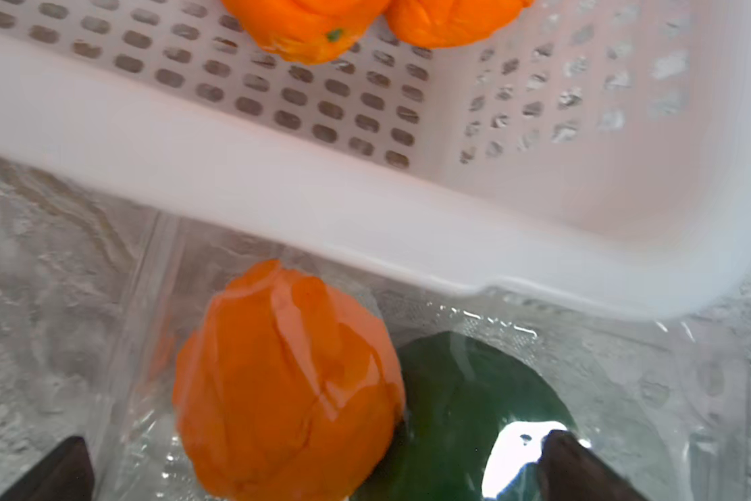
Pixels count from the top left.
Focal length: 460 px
end effector to the white basket at (236,163) axial - 0.6 cm
fingertip-to-white basket at (236,163) lateral offset - left 1.3 cm
depth to the green fruit at (459,464) - 11.1 cm
TCP correction for the orange at (283,393) - left 0.8 cm / up 0.0 cm
planar gripper move to the green fruit at (459,464) - right 3.4 cm / down 1.7 cm
required vertical TCP shift to the white basket at (236,163), wrist frame - up 5.9 cm
